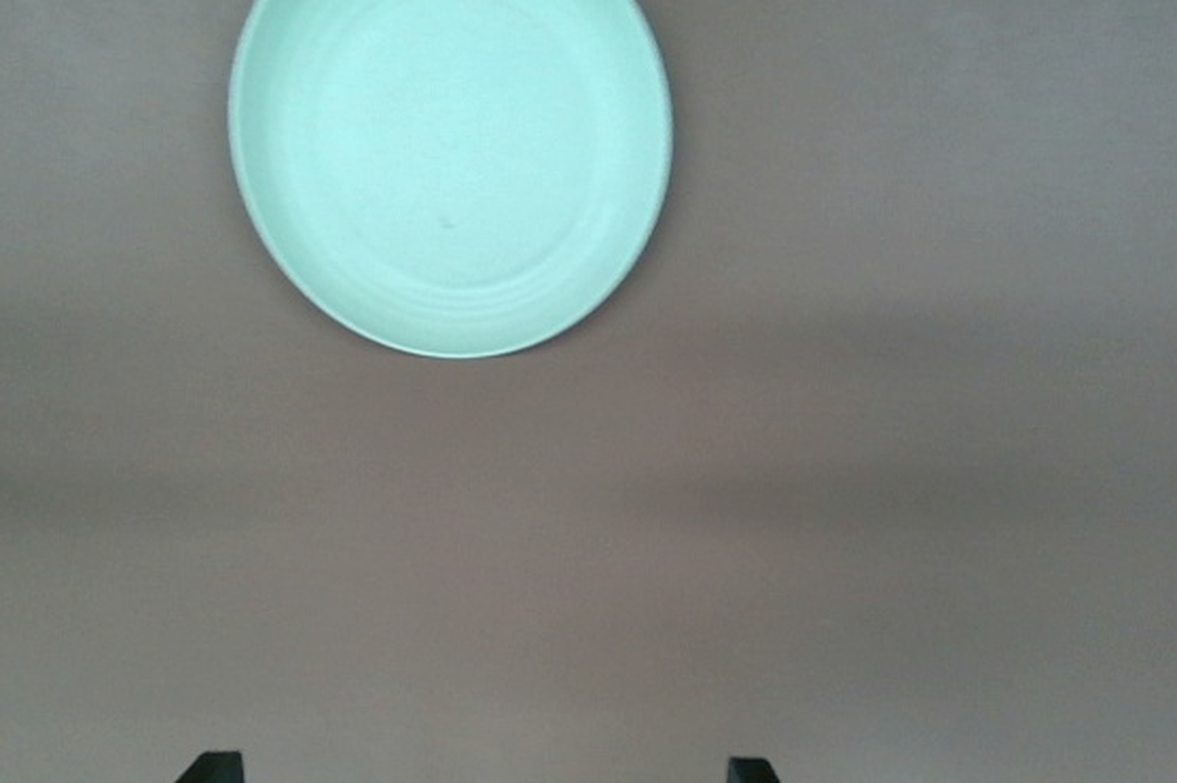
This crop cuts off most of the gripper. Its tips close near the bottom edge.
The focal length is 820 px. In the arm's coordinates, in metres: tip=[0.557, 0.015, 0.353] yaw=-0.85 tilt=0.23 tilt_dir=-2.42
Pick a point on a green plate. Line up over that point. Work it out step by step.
Green plate: at (451, 157)
Where the gripper would land: (522, 377)
Gap right in the image ≈ -0.035 m
Gap up in the image ≈ 0.124 m
Image right, in the arm's axes = (cos(yaw), sin(yaw)) = (cos(-0.85), sin(-0.85)) = (0.660, -0.751)
Image up, in the arm's axes = (-sin(yaw), cos(yaw)) = (0.751, 0.660)
Move = gap right × image right + gap up × image up = -0.035 × (0.660, -0.751) + 0.124 × (0.751, 0.660) = (0.070, 0.108) m
Goal = tip + move = (0.557, 0.015) + (0.070, 0.108) = (0.627, 0.123) m
Distance to move = √(0.070² + 0.108²) = 0.129 m
Lined up before the move (within 0.02 m)? 0.129 ≥ 0.02, so no
